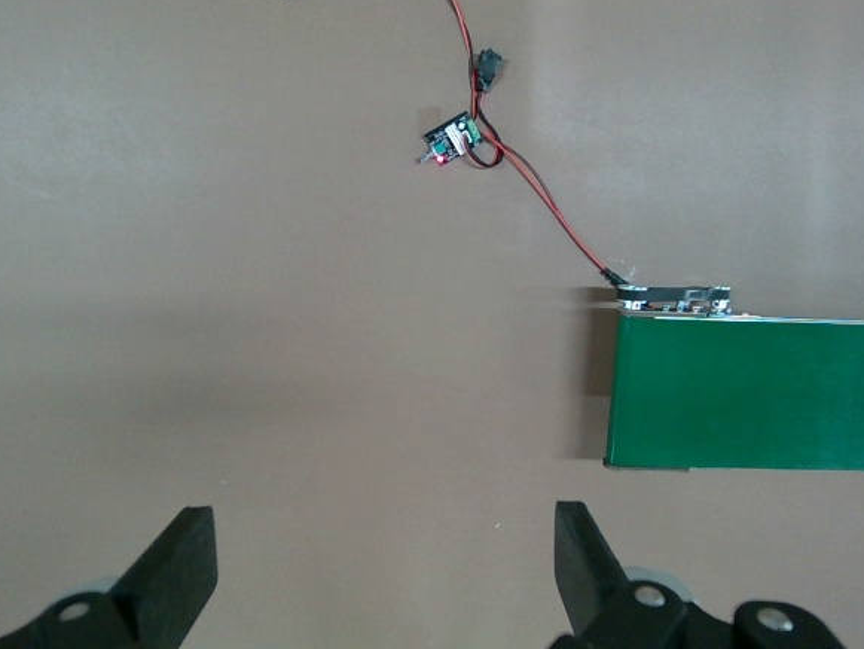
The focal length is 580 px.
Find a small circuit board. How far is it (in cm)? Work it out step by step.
Position in the image: (455, 136)
Endpoints: (420, 158), (477, 126)
Apparent size = sqrt((477 - 420)^2 + (158 - 126)^2) = 65 px
Physical size ≈ 6.4 cm
Depth = focal length * physical size / apparent size = 580 * 6.4 / 65 = 57.1 cm
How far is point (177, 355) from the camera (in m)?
0.602
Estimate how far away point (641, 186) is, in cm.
59.1
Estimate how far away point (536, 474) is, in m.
0.633
